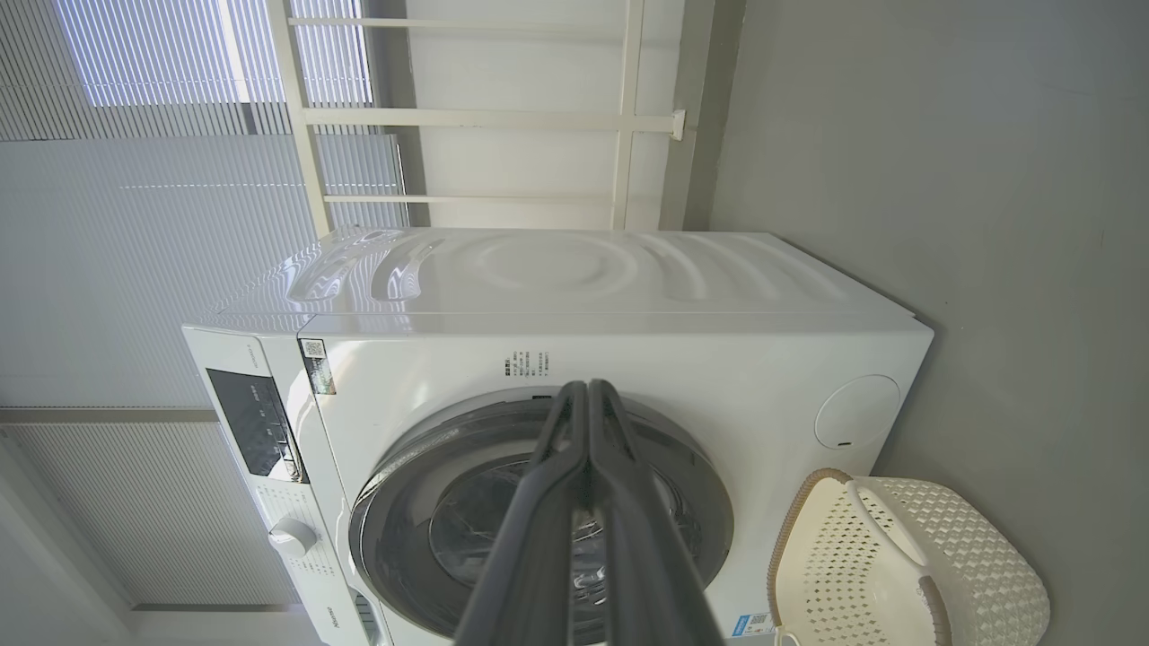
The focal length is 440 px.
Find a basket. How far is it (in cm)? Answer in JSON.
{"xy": [959, 584], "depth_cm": 32.7}
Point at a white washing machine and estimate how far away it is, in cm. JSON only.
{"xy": [384, 360], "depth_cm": 43.0}
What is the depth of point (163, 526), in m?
1.632
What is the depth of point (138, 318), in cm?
124.9
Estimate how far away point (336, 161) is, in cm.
108.3
